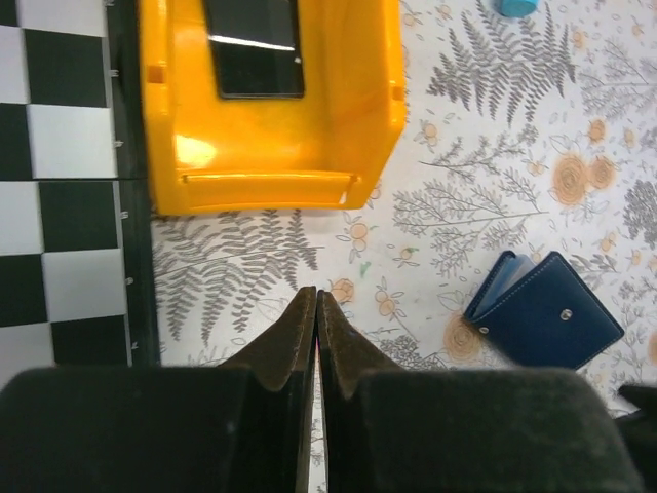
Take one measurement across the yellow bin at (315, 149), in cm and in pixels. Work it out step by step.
Real size ≈ 12.1 cm
Edges: (143, 108), (403, 98)
Size in pixels = √((403 - 143)² + (108 - 98)²) = 260 px
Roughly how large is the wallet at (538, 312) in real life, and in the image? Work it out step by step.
Real size ≈ 11.0 cm
Edges: (493, 267), (587, 361)
Size in pixels = √((587 - 493)² + (361 - 267)²) = 133 px
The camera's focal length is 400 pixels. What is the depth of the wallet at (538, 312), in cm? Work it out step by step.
Depth = focal length × real size / size in pixels = 400 × 11.0 / 133 = 33.1 cm
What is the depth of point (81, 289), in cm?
20.6
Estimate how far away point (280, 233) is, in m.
0.264
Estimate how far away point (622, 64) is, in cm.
36.9
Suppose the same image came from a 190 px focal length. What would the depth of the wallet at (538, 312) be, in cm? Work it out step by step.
Depth = focal length × real size / size in pixels = 190 × 11.0 / 133 = 15.7 cm
